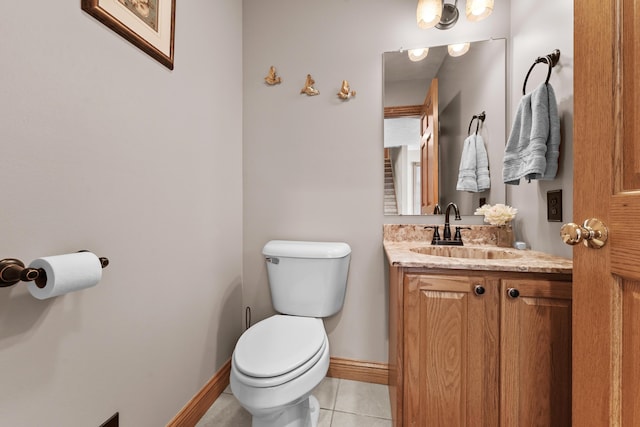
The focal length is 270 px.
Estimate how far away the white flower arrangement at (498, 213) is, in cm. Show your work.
Edges: (474, 212), (517, 212)
True size: about 21.9 cm
Apparent size = 517 - 474 = 43 px
Depth = focal length * true size / apparent size = 270 * 21.9 / 43 = 137.5 cm
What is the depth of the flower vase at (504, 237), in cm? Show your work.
Edges: (508, 223), (508, 247)
True size: about 13.0 cm
Apparent size = 247 - 223 = 24 px
Depth = focal length * true size / apparent size = 270 * 13.0 / 24 = 146.2 cm
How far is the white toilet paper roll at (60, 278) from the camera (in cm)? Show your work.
Edges: (26, 283), (103, 268)
True size: about 18.6 cm
Apparent size = sqrt((103 - 26)^2 + (283 - 268)^2) = 78 px
Depth = focal length * true size / apparent size = 270 * 18.6 / 78 = 64.4 cm
